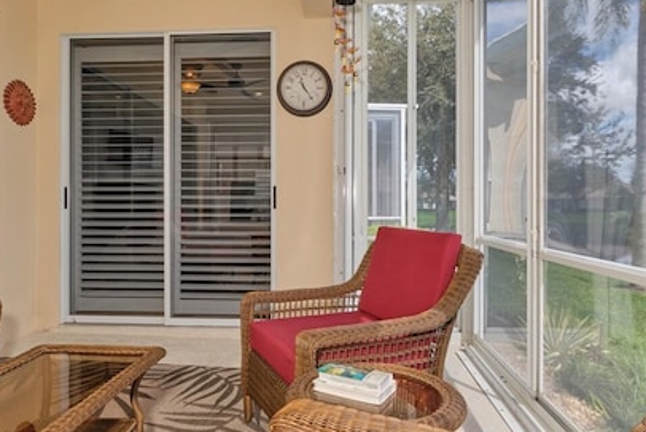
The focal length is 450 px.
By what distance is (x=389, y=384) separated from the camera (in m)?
1.18

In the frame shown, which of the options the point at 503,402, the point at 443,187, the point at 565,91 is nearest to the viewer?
the point at 565,91

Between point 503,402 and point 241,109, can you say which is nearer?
point 503,402

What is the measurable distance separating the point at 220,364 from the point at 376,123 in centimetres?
199

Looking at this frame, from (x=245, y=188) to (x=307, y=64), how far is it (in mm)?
1089

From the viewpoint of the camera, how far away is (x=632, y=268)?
1403mm

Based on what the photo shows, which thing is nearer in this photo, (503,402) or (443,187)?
(503,402)

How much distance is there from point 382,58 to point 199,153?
1.64m

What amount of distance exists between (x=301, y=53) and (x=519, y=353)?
2578 millimetres

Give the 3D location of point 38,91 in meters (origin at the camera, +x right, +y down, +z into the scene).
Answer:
(-2.25, -0.99, 3.64)

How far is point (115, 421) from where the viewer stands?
1615 millimetres

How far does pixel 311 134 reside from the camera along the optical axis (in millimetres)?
3481

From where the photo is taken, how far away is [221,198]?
145 inches

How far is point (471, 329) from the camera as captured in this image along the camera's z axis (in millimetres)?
3129

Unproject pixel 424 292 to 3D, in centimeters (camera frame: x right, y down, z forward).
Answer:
(42, 32, 184)

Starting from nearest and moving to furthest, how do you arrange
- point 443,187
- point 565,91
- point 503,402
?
1. point 565,91
2. point 503,402
3. point 443,187

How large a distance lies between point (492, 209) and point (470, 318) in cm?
82

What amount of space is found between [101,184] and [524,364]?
3.39 metres

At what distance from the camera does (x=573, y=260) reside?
5.78ft

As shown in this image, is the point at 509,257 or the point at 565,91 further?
the point at 509,257

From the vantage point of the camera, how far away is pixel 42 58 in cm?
364

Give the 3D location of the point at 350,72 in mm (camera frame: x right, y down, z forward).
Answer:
(208, -1041, 3267)

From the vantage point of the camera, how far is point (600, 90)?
1.61 m
